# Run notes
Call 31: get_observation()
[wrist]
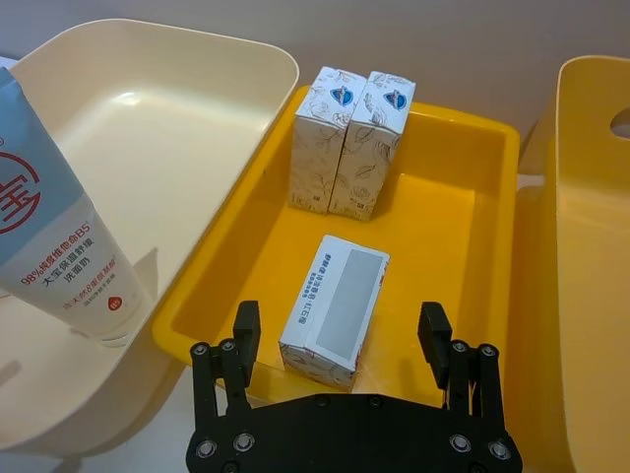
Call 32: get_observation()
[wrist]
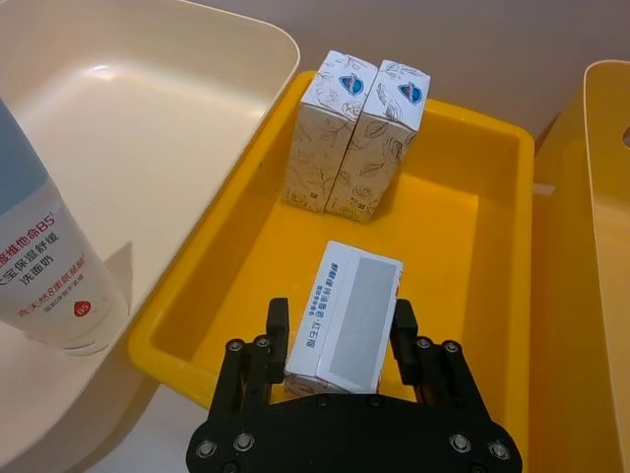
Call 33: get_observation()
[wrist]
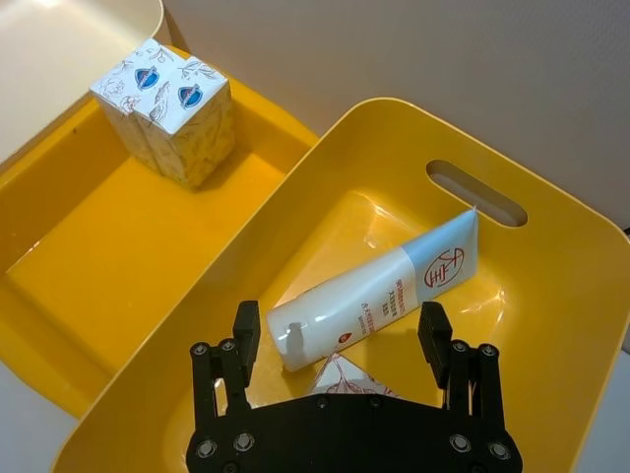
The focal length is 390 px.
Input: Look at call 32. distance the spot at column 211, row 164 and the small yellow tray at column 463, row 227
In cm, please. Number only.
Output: 21.8
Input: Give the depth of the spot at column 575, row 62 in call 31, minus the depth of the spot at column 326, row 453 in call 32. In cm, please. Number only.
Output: 16.4
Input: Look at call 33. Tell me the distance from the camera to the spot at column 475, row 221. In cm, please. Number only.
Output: 28.8
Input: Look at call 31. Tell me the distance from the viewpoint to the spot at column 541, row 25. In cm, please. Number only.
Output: 26.9
